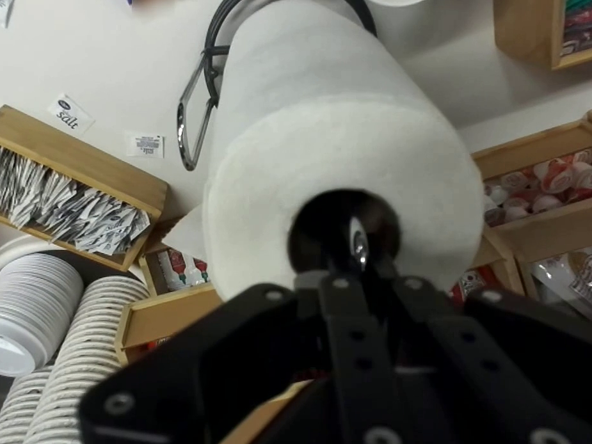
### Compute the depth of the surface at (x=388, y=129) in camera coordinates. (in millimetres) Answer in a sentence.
Looking through the camera, the surface at (x=388, y=129) is about 156 mm away.

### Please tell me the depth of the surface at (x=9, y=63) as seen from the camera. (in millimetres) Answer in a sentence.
From where the picture was taken, the surface at (x=9, y=63) is about 419 mm away.

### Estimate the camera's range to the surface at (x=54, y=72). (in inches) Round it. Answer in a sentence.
The surface at (x=54, y=72) has a depth from the camera of 17 in.

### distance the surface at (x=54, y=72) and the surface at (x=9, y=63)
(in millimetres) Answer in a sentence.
The surface at (x=54, y=72) and the surface at (x=9, y=63) are 40 mm apart.

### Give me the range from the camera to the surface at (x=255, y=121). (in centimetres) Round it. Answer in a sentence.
The depth of the surface at (x=255, y=121) is 15 cm.

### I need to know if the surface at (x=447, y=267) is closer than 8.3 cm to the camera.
No

